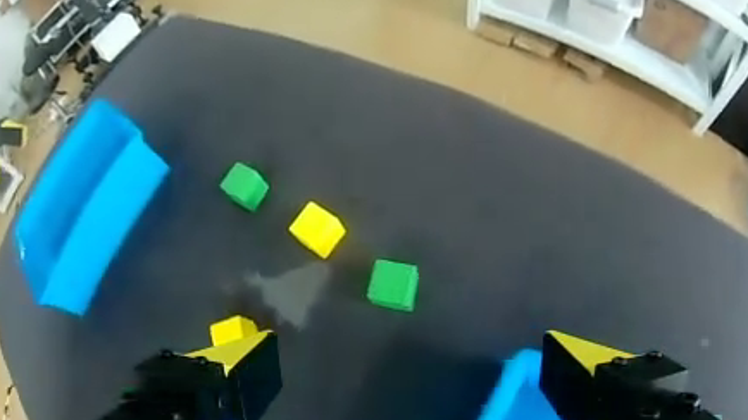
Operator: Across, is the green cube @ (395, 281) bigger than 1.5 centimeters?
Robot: Yep.
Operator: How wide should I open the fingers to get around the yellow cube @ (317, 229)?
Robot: 3.9 centimeters.
